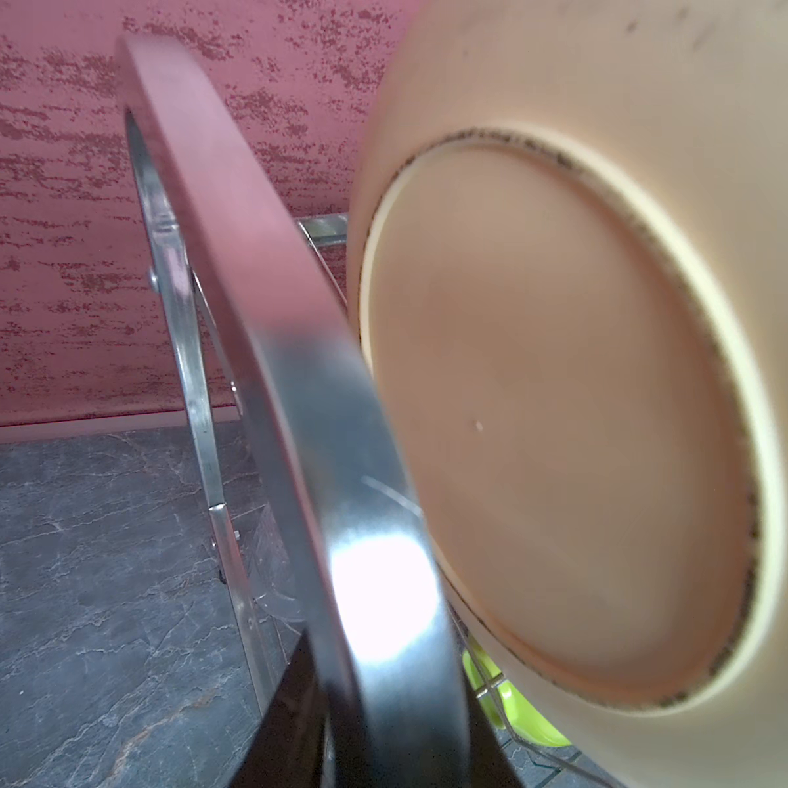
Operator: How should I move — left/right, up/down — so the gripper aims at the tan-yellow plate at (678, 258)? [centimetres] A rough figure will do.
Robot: 4 right, then 8 up
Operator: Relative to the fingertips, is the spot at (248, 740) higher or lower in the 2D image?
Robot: lower
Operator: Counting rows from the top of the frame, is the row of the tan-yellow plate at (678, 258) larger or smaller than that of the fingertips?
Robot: smaller
